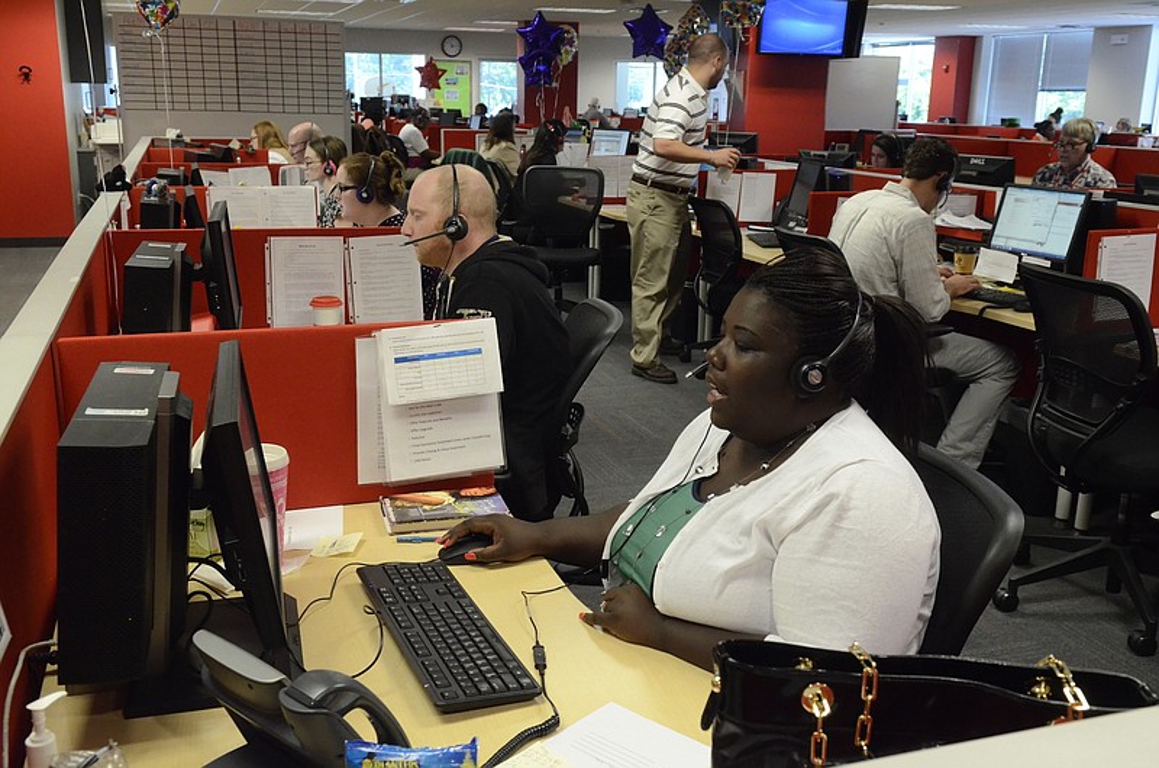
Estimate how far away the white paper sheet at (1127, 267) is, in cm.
395.7
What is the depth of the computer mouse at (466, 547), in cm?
179.9
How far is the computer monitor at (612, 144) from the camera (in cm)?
853.9
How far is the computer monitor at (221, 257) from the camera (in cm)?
264.8
